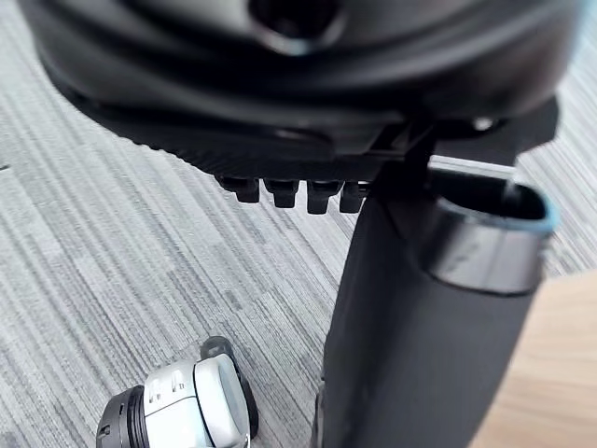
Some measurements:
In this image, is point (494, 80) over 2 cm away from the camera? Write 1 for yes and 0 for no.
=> 1
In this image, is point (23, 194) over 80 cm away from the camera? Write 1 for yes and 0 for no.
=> 0
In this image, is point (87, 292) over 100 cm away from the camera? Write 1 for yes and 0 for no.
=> 0
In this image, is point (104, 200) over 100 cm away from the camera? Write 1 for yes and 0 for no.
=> 0
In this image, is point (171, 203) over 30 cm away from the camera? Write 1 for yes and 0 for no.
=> 1
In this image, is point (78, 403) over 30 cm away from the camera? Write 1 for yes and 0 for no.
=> 1
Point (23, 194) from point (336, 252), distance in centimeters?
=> 63.9
